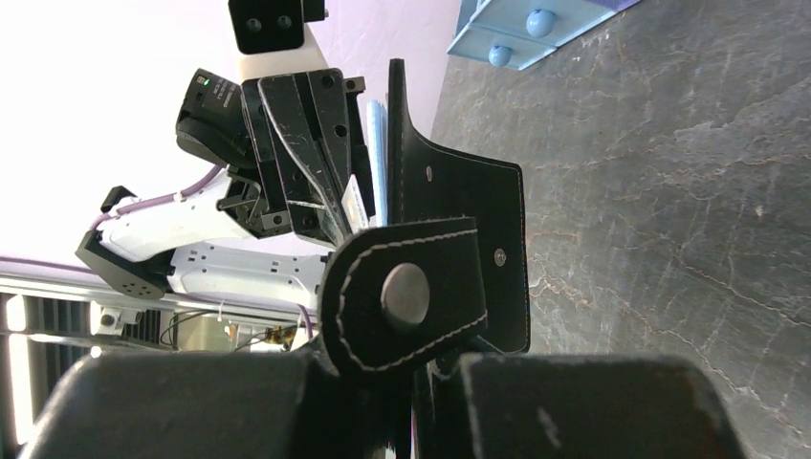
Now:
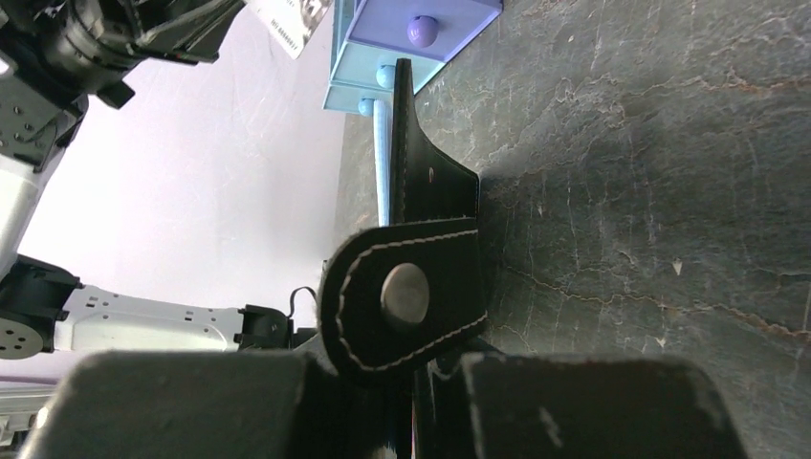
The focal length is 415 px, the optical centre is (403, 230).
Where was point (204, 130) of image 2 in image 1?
hidden
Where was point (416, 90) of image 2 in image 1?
[563, 41]
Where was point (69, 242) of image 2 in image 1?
[173, 162]
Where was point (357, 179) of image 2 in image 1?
[458, 131]
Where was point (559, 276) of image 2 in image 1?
[780, 297]
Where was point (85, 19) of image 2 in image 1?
out of view
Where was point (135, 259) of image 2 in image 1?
hidden
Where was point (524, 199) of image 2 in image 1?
[729, 194]
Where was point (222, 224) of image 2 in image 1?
hidden
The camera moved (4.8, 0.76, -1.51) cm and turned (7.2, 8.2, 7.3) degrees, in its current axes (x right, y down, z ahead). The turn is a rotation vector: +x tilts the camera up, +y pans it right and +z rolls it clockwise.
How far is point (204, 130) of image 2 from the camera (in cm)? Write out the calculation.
Match in image 1: hidden, so can't triangulate
Depth ~ 77.3 cm
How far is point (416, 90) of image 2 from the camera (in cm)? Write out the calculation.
Match in image 1: (563, 41)
Lens distortion: small
Without the rotation = (563, 41) rotated by (-7.2, -8.2, -7.3) degrees = (473, 93)
Parallax in x = 473 - 416 = 57 px
Pixels from centre = 473 - 403 = 70 px
Depth = (focal length * move right - pixels from centre * move ahead) / parallax = (415 * 4.8 - 70 * (-1.51)) / 57 = (1992 - (-105.7)) / 57 = 2097.7 / 57 = 36.8 cm
